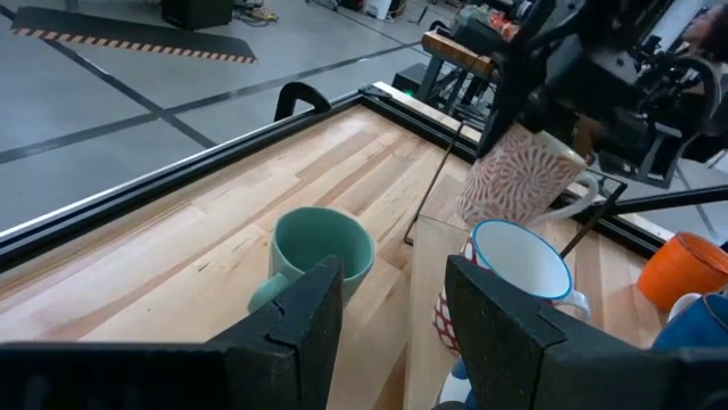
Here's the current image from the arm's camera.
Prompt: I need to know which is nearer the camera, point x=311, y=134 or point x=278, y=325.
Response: point x=278, y=325

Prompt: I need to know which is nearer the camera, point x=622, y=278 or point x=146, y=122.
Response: point x=622, y=278

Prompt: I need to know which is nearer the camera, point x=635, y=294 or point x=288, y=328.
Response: point x=288, y=328

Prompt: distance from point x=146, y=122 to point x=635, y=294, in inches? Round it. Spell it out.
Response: eighty-eight inches

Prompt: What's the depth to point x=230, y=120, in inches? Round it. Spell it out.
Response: ninety inches

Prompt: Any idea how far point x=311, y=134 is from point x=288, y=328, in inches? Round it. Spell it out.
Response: twenty-four inches

